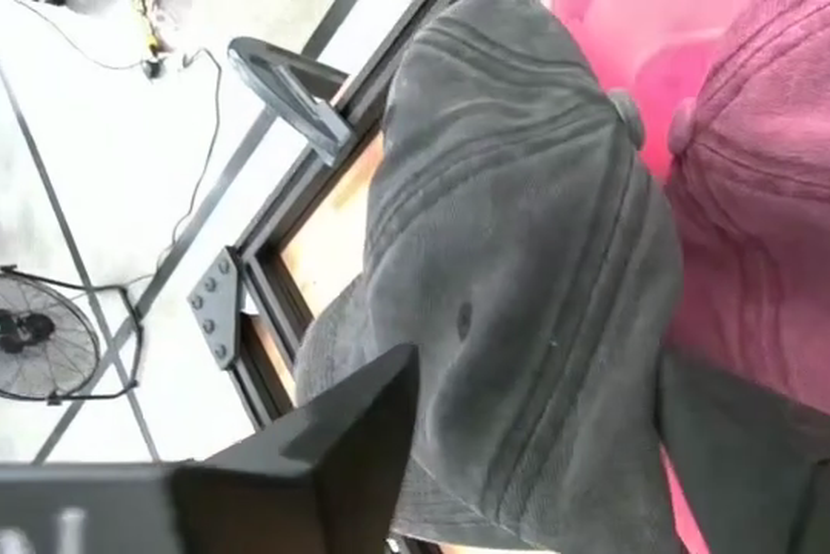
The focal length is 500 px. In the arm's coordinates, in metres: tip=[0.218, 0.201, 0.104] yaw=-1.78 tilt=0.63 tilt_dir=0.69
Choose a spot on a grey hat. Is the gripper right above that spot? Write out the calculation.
Grey hat: pixel (520, 277)
Going straight down, the gripper lands at: (537, 368)
Offset right in the picture ≈ -0.001 m
Offset up in the picture ≈ 0.020 m
Picture right, in the arm's axes = (cos(yaw), sin(yaw)) = (cos(-1.78), sin(-1.78)) = (-0.208, -0.978)
Picture up, in the arm's axes = (-sin(yaw), cos(yaw)) = (0.978, -0.208)
Move = offset right × picture right + offset up × picture up = -0.001 × (-0.208, -0.978) + 0.020 × (0.978, -0.208) = (0.020, -0.003) m
New position = tip + move = (0.218, 0.201) + (0.020, -0.003) = (0.238, 0.198) m
Distance to move = √(0.020² + (-0.003)²) = 0.02022 m
Lined up (within 0.02 m)? 0.02022 ≥ 0.02, so no
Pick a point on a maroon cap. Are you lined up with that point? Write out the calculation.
Maroon cap: pixel (823, 186)
Going straight down, the gripper lands at: (537, 368)
Offset right in the picture ≈ 0.057 m
Offset up in the picture ≈ 0.042 m
Picture right, in the arm's axes = (cos(yaw), sin(yaw)) = (cos(-1.78), sin(-1.78)) = (-0.208, -0.978)
Picture up, in the arm's axes = (-sin(yaw), cos(yaw)) = (0.978, -0.208)
Move = offset right × picture right + offset up × picture up = 0.057 × (-0.208, -0.978) + 0.042 × (0.978, -0.208) = (0.029, -0.064) m
New position = tip + move = (0.218, 0.201) + (0.029, -0.064) = (0.247, 0.137) m
Distance to move = √(0.029² + (-0.064)²) = 0.070 m
Lined up (within 0.02 m)? 0.070 ≥ 0.02, so no
